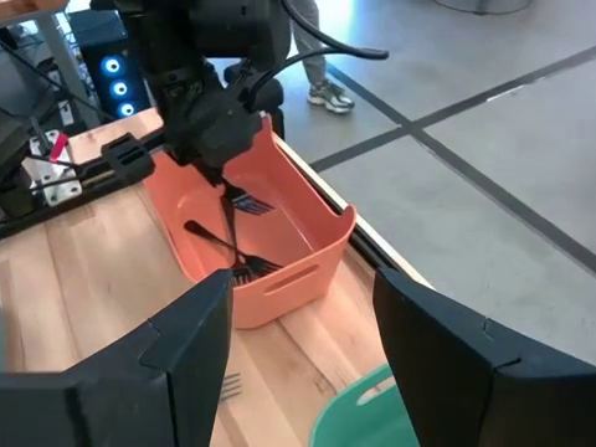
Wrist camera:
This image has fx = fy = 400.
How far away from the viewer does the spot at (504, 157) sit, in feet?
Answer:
6.3 ft.
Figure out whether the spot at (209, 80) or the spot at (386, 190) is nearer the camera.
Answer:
The spot at (209, 80).
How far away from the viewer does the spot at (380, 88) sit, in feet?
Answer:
7.6 ft.
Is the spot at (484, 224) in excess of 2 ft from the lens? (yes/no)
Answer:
Yes.
